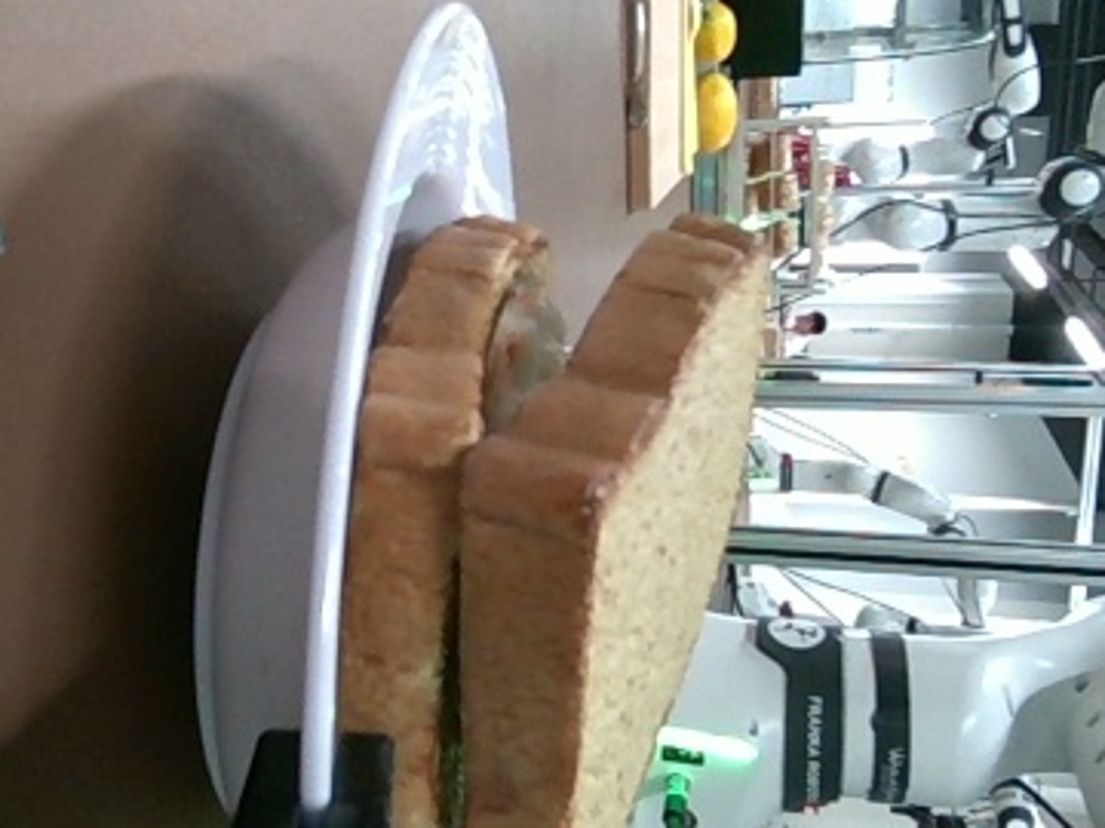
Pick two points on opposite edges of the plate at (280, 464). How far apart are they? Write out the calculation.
Physical size ~ 13.4 cm
Edges: (218, 786), (464, 8)
Apparent size = sqrt((464 - 218)**2 + (786 - 8)**2) = 816 px
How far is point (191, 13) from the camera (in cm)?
21.0
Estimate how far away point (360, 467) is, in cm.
16.1
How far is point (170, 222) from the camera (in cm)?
20.3
